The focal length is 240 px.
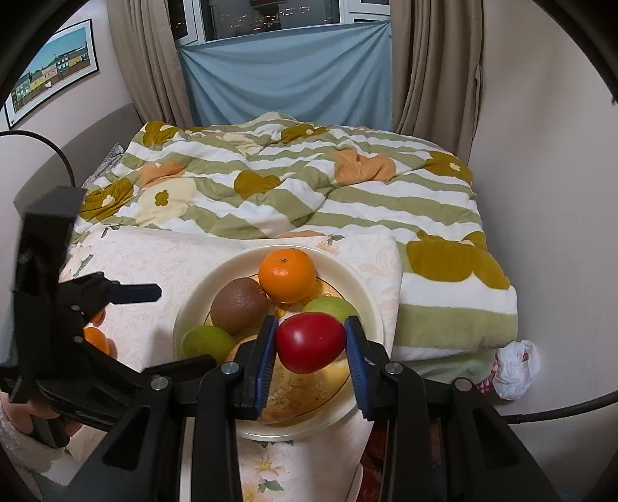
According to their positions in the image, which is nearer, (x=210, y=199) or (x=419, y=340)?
(x=419, y=340)

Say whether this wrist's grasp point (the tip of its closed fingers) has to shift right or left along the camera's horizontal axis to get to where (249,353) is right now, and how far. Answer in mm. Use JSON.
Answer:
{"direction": "left", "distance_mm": 25}

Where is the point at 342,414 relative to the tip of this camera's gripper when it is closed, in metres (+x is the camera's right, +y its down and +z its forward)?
(0.023, 0.076, 0.022)

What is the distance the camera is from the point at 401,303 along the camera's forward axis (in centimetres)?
38.0

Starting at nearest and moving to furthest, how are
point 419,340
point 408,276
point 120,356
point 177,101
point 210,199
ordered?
point 120,356, point 419,340, point 408,276, point 210,199, point 177,101

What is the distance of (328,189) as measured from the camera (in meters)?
0.687

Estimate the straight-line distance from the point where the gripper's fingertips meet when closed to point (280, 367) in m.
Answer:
0.043

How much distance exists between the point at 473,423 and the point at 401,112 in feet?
4.389

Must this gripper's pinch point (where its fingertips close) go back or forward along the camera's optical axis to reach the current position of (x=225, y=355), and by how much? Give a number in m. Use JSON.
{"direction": "forward", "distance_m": 0.044}

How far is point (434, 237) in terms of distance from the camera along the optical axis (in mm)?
523

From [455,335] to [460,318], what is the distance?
0.101 ft

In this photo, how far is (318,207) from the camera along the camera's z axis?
64.7cm

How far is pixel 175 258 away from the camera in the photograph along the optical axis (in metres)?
0.311

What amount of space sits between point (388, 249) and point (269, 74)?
55.08 inches

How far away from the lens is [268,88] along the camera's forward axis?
1133mm

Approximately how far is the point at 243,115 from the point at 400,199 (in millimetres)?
1245

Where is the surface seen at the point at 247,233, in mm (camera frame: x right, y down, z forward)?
(-146, -72, 540)

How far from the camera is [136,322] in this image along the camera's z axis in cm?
24.6

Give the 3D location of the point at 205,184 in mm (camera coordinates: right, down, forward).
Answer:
(-353, -271, 718)

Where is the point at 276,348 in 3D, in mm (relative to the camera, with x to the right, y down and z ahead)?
(-16, 40, 108)

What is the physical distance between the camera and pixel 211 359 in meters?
0.136

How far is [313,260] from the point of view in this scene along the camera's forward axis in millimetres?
256

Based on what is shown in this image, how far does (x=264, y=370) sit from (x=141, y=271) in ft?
1.082

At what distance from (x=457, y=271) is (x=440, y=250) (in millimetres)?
59

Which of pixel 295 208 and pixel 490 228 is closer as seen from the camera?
pixel 295 208

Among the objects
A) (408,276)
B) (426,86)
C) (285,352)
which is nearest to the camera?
(285,352)

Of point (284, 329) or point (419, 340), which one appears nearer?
point (284, 329)
